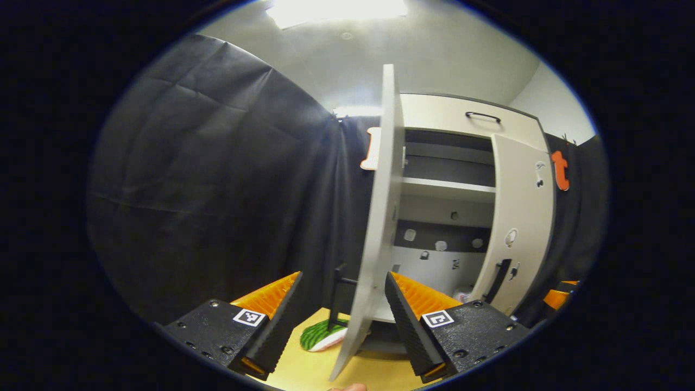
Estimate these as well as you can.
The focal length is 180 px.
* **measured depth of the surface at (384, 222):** 15 centimeters.
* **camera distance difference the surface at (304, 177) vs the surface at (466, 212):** 21 centimeters.
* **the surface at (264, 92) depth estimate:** 48 centimeters.
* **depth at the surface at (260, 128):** 51 centimeters.
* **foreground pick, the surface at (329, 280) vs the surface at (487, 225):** The surface at (487, 225).
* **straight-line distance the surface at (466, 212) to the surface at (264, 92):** 93 centimeters.
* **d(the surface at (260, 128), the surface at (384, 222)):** 58 centimeters.
